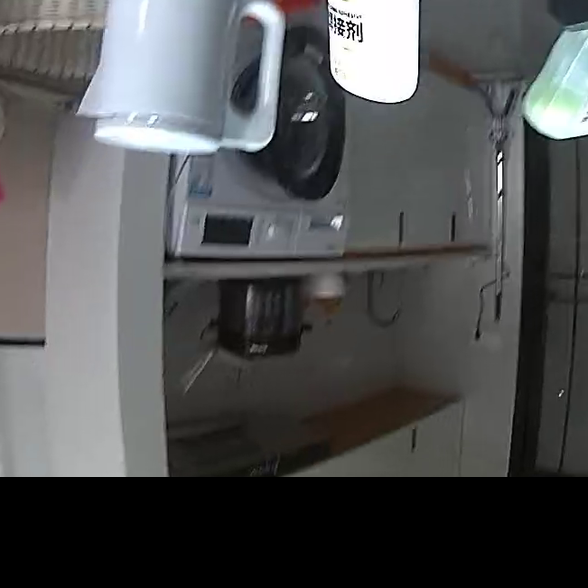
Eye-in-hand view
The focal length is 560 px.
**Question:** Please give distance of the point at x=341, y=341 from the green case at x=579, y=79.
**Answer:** The actual distance between the point at x=341, y=341 and the green case at x=579, y=79 is close to 258 cm.

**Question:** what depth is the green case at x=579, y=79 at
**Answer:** The camera is separated from the green case at x=579, y=79 by 15 cm.

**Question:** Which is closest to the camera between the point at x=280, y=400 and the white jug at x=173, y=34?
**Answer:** When the point at x=280, y=400 and the white jug at x=173, y=34 are compared by distance to the camera, the closer is the white jug at x=173, y=34.

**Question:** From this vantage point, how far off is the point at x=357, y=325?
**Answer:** From the lens, the point at x=357, y=325 is about 273 cm away.

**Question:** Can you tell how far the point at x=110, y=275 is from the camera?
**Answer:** The depth of the point at x=110, y=275 is 129 cm.

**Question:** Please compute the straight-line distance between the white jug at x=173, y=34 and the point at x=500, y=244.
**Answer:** The Euclidean distance from the white jug at x=173, y=34 to the point at x=500, y=244 measures 240 cm.

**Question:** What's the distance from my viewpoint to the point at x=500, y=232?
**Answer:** The estimated depth of the point at x=500, y=232 from the camera is 260 cm.

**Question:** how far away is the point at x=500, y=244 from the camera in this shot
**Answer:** The range from the camera to the point at x=500, y=244 is 261 cm.

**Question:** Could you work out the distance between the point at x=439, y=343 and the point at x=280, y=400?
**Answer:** The point at x=280, y=400 lies at a distance from the point at x=439, y=343 of about 94 cm.

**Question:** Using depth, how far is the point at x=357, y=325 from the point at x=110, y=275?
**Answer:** distance from the point at x=357, y=325 to the point at x=110, y=275 is roughly 165 cm

